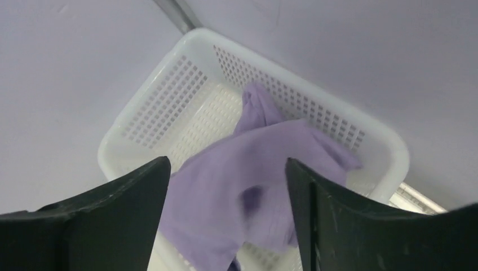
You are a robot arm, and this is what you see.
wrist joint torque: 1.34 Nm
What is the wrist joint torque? The wrist joint torque is 1.34 Nm.
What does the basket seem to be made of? White plastic
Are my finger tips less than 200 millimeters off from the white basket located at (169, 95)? Nope
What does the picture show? Two dark gripper fingers reach toward a crumpled purple cloth lying in a white basket with perforated sides.
